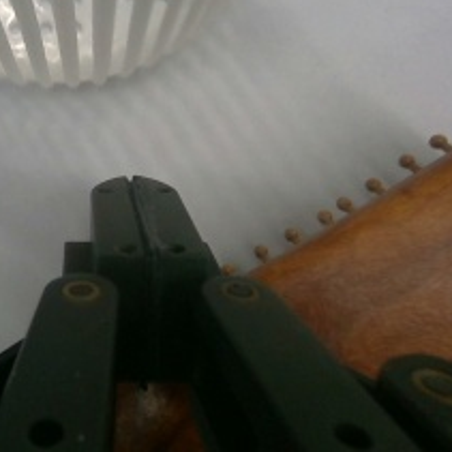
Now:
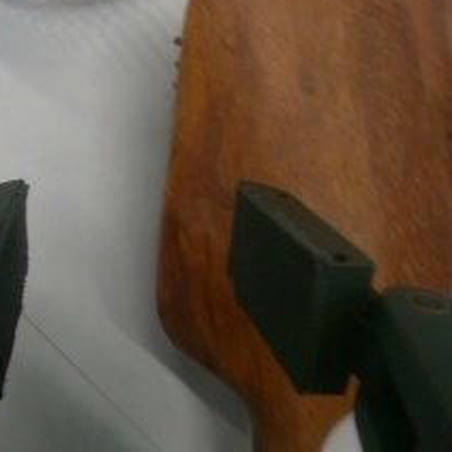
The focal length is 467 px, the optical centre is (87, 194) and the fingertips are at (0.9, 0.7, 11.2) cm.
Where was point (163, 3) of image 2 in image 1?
[187, 93]
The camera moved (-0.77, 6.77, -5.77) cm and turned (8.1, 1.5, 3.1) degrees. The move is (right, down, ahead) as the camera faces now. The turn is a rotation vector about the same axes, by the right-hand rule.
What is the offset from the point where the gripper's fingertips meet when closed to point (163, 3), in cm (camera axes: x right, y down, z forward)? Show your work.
In image 1: (187, 93)
Lens distortion: small
With the camera's turn undone = (187, 93) rotated by (-8.1, -1.5, -3.1) degrees = (169, 156)
Parallax in y = 156 - 3 = 153 px
Pixels from centre = 156 - 194 = -38 px
Depth = (focal length * move down - pixels from centre * move ahead) / parallax = (467 * 6.77 - (-38) * (-5.77)) / 153 = (3161.59 - 219.26) / 153 = 2942.33 / 153 = 19.2 cm
Right of the camera = (x - centre x) * depth / focal length = (163 - 87) * 19.2 / 467 = 3.1 cm
Down from the camera = (y - centre y) * depth / focal length = (3 - 194) * 19.2 / 467 = -7.9 cm
From the fingertips = (right, down, depth) - fingertips = (3.1, -7.9, 19.2) - (0.9, 0.7, 11.2) = (2.2, -8.6, 8.0) cm
If I closed now, would that point be between the fingertips? no
